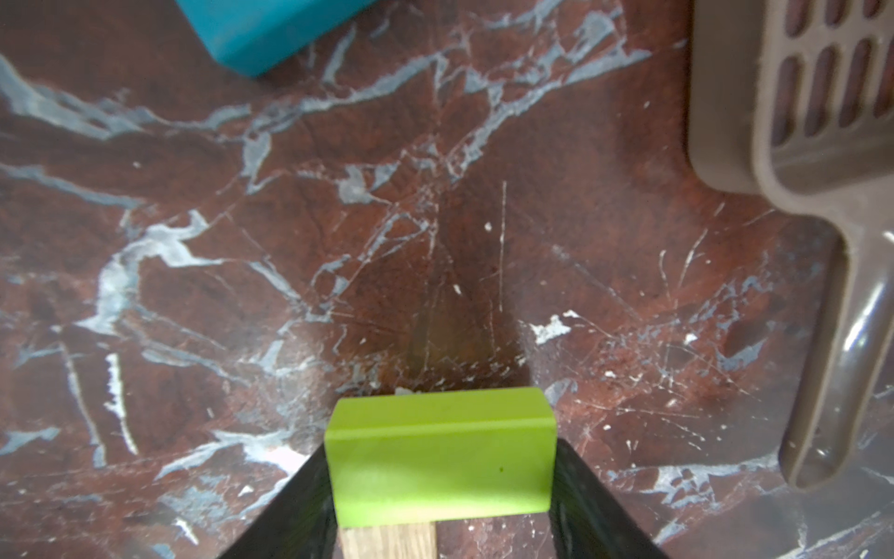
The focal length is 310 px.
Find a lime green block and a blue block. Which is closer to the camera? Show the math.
Lime green block: at (445, 455), depth ~ 8.1 cm
Blue block: at (253, 33), depth ~ 5.6 cm
Compare the depths: 5.6 < 8.1
Answer: blue block
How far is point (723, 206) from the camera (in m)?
0.094
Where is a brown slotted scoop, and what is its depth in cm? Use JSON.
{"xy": [793, 68], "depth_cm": 8.4}
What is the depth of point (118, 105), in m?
0.067
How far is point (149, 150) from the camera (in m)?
0.071
